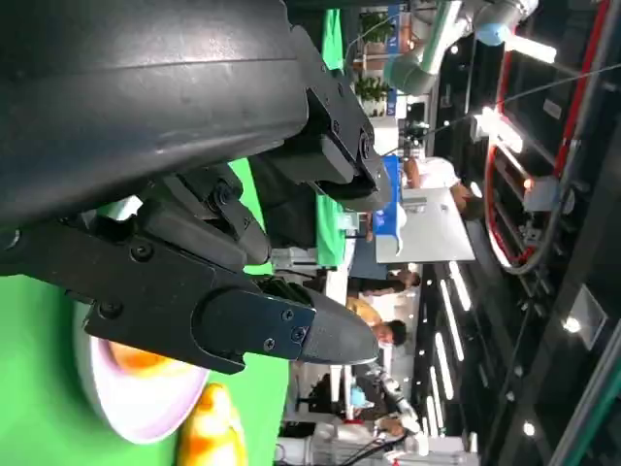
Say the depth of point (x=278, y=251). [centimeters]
112.4 centimeters
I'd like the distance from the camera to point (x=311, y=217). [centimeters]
104.5 centimeters
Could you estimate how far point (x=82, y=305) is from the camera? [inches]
8.4 inches
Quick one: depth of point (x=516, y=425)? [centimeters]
460.9 centimeters
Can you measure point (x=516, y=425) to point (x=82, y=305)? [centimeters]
559.4 centimeters
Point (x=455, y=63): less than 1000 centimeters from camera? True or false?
True
